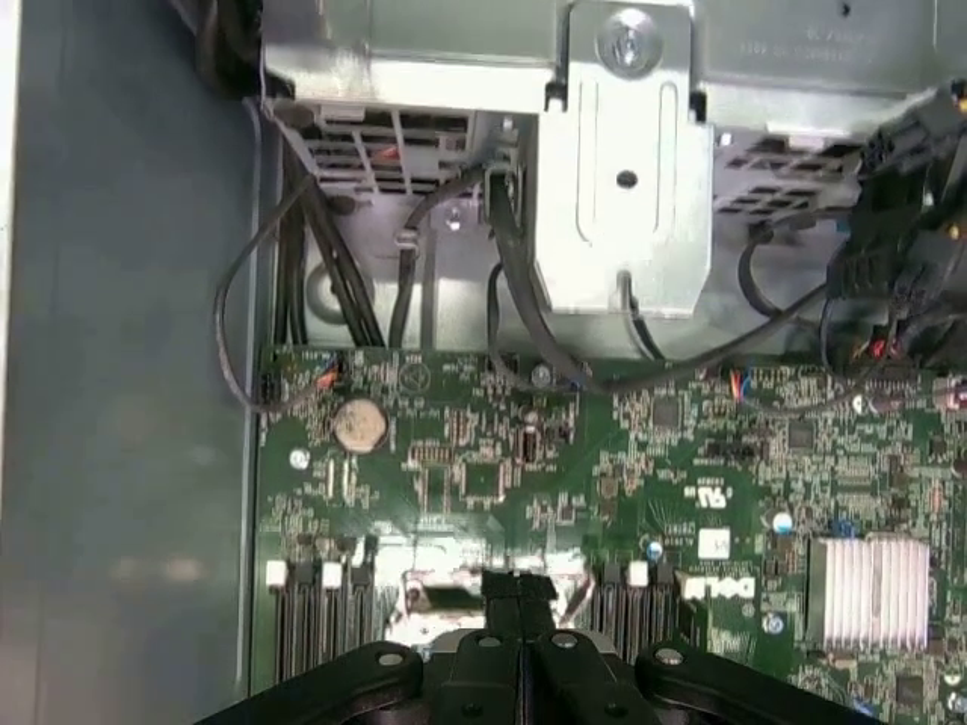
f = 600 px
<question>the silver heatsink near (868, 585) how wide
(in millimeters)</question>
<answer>Just about 48 mm.</answer>
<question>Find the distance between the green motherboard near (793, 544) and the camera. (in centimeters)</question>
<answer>Approximately 24.8 cm.</answer>
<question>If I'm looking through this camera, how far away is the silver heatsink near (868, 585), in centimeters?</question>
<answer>The silver heatsink near (868, 585) sits about 24.1 cm away.</answer>
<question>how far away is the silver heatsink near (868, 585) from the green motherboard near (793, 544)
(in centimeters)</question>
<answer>Straight line: 3.1 cm.</answer>
